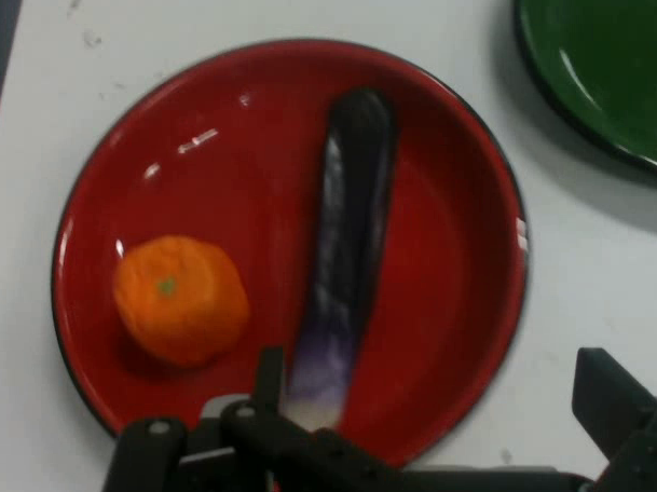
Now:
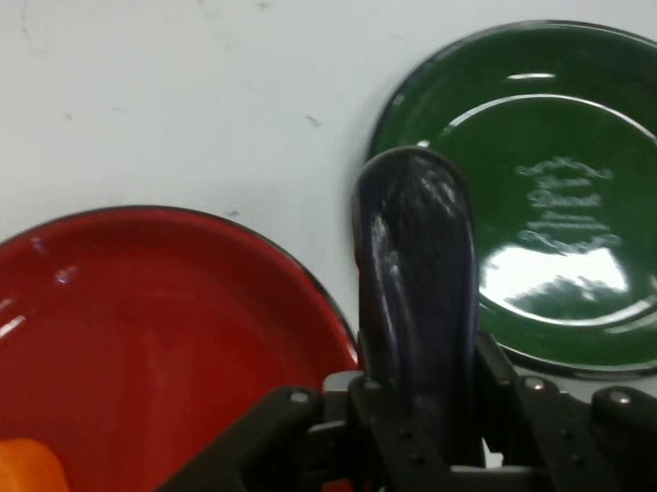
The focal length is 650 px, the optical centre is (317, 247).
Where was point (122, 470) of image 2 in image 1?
[285, 276]
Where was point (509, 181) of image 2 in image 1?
out of view
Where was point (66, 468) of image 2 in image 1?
[237, 273]
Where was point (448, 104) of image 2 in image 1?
out of view
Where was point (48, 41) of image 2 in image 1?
out of view
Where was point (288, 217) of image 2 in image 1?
[434, 58]
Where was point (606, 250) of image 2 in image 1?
out of view
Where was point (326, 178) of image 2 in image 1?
[472, 20]
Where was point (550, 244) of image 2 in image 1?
out of view
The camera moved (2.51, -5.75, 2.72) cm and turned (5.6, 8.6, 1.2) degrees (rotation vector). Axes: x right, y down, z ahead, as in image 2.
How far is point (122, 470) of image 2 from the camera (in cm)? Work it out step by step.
Same point in image 1: (285, 276)
Lens distortion: small
Without the rotation = (285, 276) rotated by (-5.6, -8.6, -1.2) degrees = (186, 343)
Disparity in y = 343 - 470 = -127 px
Pixels from centre = 343 - 247 = 96 px
Depth = (focal length × move down - pixels from centre × move ahead) / disparity = (650 × (-5.75) - 96 × 2.72) / (-127) = (-3737.5 - 261.12) / (-127) = -3998.62 / (-127) = 31.5 cm
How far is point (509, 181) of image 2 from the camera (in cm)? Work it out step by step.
Same point in image 1: out of view, so can't triangulate
Depth by eye ≈ 38.2 cm
